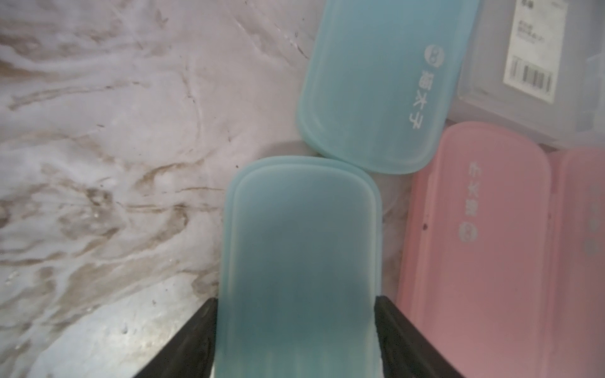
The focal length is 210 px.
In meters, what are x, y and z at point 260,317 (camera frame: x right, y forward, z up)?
(-0.015, 0.086, -0.049)

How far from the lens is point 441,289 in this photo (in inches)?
4.13

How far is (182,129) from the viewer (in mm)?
106

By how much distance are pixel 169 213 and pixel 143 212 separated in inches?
0.45

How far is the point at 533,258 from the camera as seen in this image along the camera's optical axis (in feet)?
0.38

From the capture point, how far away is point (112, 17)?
0.10m

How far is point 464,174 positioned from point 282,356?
11.8cm

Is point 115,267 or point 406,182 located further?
point 406,182

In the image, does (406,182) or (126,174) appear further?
(406,182)

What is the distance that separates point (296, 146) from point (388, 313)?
82 millimetres

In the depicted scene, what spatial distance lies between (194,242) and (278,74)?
92 mm

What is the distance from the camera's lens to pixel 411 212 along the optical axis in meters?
0.12

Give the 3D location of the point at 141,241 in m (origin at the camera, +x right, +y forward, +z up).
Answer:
(-0.074, 0.100, -0.024)

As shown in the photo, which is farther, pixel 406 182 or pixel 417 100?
pixel 406 182

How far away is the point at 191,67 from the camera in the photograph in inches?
4.24

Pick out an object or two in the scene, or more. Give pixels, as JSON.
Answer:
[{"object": "translucent blue pencil case", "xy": [301, 245]}]

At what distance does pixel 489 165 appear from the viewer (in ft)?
0.36

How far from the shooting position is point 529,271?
0.12 m
